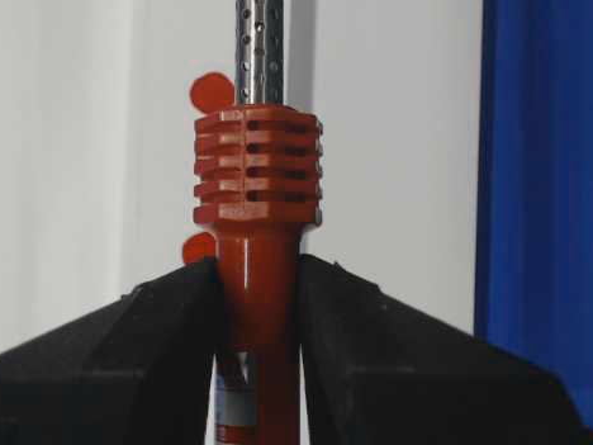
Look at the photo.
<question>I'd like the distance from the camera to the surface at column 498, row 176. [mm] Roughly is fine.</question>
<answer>353</answer>
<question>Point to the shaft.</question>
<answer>column 260, row 32</answer>
